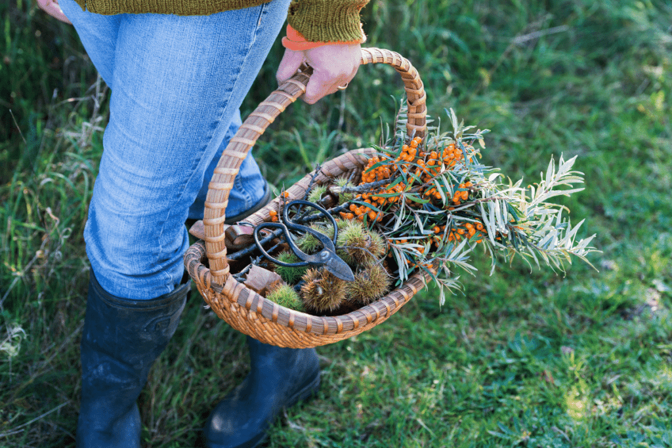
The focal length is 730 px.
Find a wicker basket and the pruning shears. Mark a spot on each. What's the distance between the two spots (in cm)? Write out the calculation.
Wicker basket: pixel (214, 248), depth ≈ 85.7 cm
Pruning shears: pixel (306, 258), depth ≈ 92.8 cm
Gap in the image plane ≈ 10.7 cm
Depth gap = 92.8 − 85.7 = 7.1 cm
Distance = √(gap in the image plane² + depth gap²) = √(10.7² + 7.1²) = 12.8 cm
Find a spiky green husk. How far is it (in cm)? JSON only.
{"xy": [359, 244], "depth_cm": 95.6}
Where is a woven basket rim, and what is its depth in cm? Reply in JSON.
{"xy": [294, 315], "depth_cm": 86.4}
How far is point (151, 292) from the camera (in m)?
0.970
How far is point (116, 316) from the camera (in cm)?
97.4
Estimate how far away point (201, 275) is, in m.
0.889
